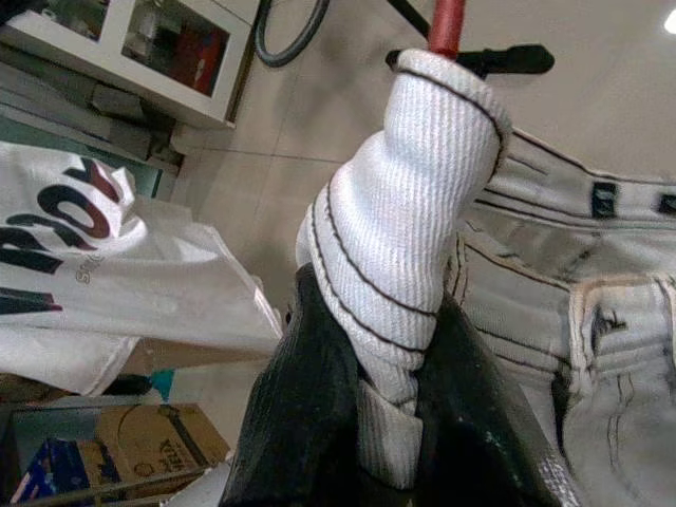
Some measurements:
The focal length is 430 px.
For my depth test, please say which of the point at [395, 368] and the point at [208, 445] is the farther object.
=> the point at [208, 445]
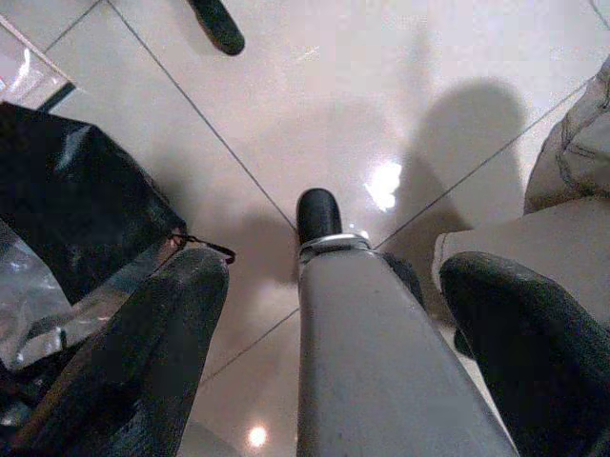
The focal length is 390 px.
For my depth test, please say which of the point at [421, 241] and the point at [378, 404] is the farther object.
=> the point at [421, 241]
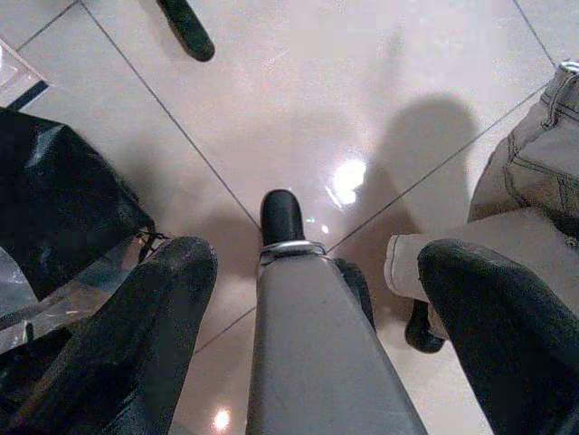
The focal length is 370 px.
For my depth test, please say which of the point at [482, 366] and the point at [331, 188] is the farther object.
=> the point at [331, 188]
